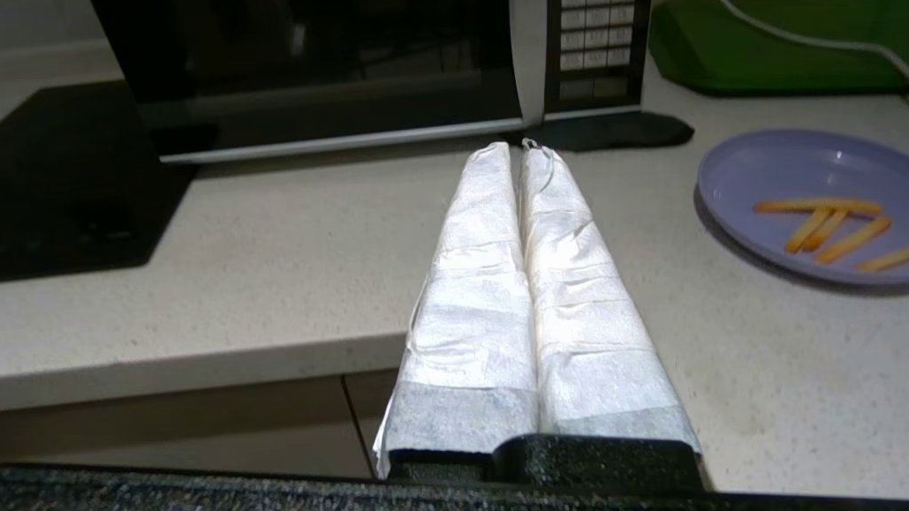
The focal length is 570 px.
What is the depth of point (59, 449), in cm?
45.1
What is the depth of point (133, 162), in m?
0.623
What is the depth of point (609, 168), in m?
0.543
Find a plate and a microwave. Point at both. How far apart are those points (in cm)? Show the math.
Plate: at (777, 163), depth ≈ 50.7 cm
Microwave: at (342, 11), depth ≈ 49.1 cm
Gap in the image plane ≈ 40.9 cm
Depth gap = 50.7 - 49.1 = 1.6 cm
Distance = √(gap in the image plane² + depth gap²) = √(40.9² + 1.6²) = 40.9 cm
